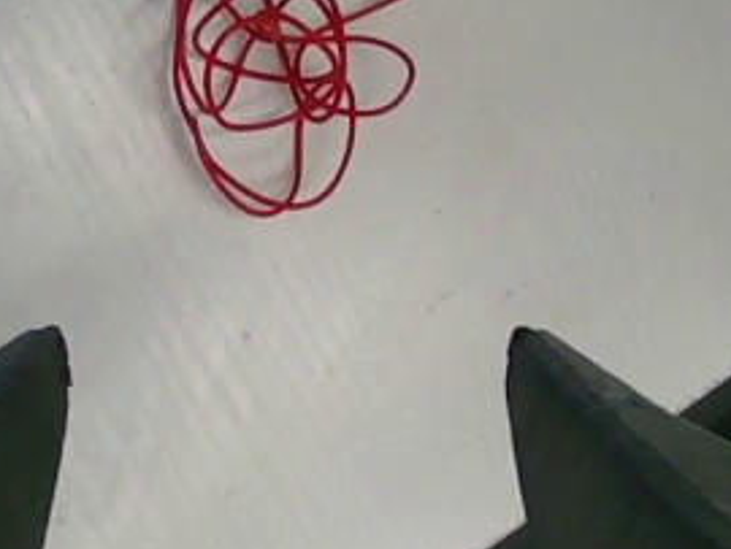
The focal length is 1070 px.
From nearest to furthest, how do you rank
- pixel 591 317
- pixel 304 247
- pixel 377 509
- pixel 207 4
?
pixel 207 4 < pixel 304 247 < pixel 377 509 < pixel 591 317

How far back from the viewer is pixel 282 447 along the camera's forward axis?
30.2 centimetres

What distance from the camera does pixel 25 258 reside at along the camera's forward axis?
10.37 inches

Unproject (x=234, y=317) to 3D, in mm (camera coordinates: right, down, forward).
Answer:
(-36, 12, 291)

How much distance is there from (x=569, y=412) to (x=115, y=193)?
0.585 ft

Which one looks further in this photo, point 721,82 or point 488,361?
point 721,82

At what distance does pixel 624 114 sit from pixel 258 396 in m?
0.146

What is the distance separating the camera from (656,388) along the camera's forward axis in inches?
14.14

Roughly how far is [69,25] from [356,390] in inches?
5.10

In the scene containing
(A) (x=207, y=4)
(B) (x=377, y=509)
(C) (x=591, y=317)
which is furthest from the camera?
(C) (x=591, y=317)

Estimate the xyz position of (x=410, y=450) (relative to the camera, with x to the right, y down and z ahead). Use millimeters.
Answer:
(13, 52, 321)

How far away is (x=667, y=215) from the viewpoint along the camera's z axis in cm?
35.2

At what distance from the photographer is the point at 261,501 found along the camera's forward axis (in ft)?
0.990

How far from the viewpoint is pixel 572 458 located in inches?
4.69

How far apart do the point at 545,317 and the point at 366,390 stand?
0.064 meters

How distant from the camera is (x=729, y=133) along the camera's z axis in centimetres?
35.9

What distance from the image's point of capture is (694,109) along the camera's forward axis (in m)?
0.351

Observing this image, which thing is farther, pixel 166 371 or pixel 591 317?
pixel 591 317

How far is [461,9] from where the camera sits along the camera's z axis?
30.8 cm

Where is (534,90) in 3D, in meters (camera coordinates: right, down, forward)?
(0.051, -0.056, 0.323)

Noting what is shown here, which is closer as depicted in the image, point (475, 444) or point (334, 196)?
point (334, 196)

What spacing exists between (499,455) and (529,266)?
0.195 feet

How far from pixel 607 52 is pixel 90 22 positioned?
16.1 cm
